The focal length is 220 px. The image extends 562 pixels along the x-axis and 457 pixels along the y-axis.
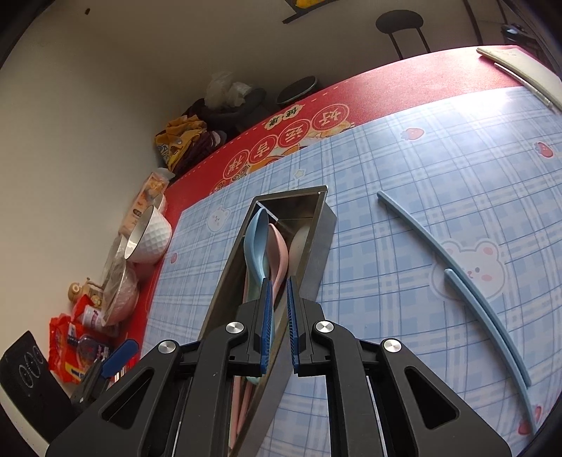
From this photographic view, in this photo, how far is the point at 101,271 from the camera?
23.41 inches

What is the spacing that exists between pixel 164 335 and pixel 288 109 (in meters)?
0.52

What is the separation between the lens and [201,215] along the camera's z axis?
41.4 centimetres

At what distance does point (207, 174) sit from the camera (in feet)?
1.71

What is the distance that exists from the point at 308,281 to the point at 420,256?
9.4cm

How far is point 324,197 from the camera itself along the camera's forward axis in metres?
0.18

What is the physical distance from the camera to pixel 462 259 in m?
0.12

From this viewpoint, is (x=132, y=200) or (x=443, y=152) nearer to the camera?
(x=443, y=152)

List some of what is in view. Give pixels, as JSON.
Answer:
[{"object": "pale spoon", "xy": [299, 242]}]

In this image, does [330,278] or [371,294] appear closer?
[371,294]

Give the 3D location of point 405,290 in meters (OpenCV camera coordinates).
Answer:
(0.097, 0.042, 0.139)

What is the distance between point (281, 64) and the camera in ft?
2.82

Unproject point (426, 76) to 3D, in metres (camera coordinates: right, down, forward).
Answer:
(0.249, -0.262, 0.223)

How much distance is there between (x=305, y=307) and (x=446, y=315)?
11.0 cm

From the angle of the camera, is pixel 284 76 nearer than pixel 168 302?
No

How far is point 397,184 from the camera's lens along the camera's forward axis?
186mm

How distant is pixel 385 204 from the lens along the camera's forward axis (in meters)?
0.18

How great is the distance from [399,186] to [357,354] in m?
0.18
